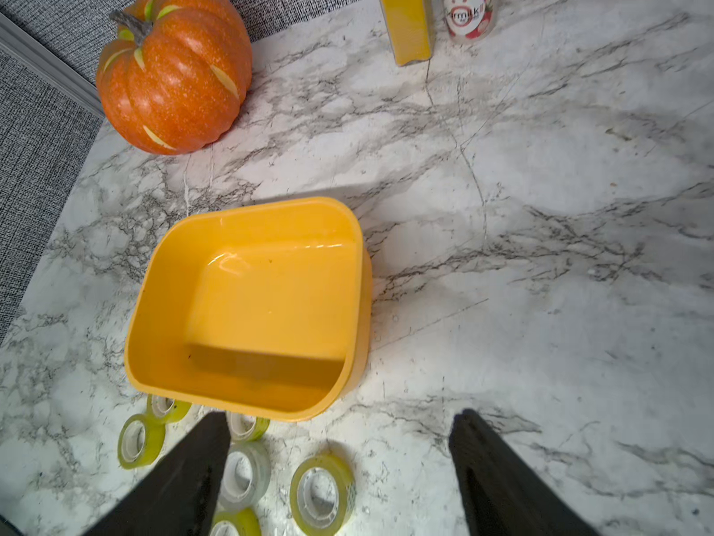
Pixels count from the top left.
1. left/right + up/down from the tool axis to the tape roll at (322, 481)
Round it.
2 centimeters left / 17 centimeters down
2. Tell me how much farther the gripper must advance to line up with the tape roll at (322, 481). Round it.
8 centimeters
